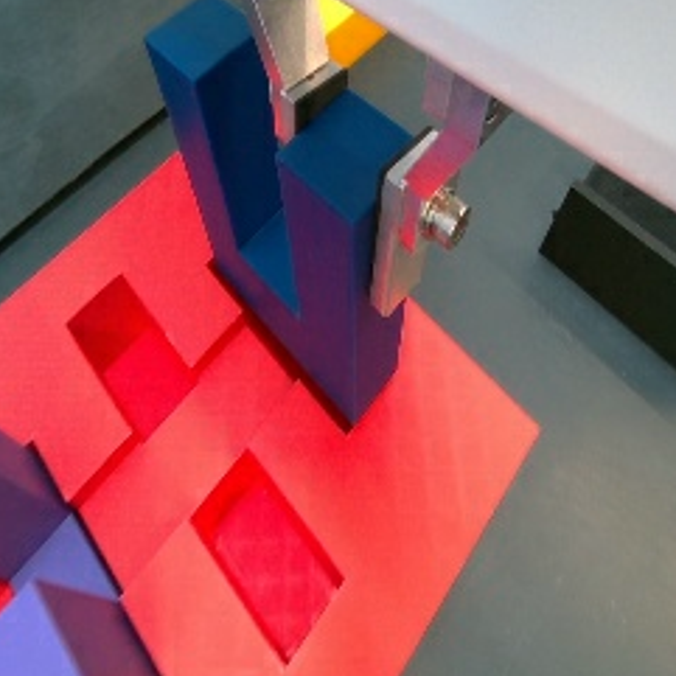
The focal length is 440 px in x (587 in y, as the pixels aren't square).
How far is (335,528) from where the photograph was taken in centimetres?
18.6

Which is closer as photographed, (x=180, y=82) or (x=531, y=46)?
(x=531, y=46)

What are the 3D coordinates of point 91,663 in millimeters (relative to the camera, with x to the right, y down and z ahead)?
(-73, 72, 127)

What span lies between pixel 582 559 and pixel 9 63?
42.2 centimetres

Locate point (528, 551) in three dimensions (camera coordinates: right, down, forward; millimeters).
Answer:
(101, 85, 236)

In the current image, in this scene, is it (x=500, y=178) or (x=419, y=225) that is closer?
(x=419, y=225)

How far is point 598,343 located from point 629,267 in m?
0.04

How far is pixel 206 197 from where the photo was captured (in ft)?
0.63

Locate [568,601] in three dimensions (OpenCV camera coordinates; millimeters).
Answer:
(118, 101, 228)

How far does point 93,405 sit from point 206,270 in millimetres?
74

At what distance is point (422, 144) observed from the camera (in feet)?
0.39

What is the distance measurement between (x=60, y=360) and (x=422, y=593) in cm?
18.7

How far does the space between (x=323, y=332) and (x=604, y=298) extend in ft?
0.71

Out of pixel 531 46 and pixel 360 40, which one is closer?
pixel 531 46

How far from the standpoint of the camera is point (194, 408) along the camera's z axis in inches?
8.45

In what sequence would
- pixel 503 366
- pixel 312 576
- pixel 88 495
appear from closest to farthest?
pixel 88 495 → pixel 312 576 → pixel 503 366

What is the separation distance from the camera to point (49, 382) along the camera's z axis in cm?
20.6

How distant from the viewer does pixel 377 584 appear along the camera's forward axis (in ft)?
0.59

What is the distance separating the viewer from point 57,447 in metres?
0.20

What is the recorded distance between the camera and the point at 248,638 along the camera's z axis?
0.559 ft

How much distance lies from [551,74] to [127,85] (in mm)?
347

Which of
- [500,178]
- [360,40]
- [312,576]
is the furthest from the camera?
[360,40]

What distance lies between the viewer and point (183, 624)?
17.1 cm
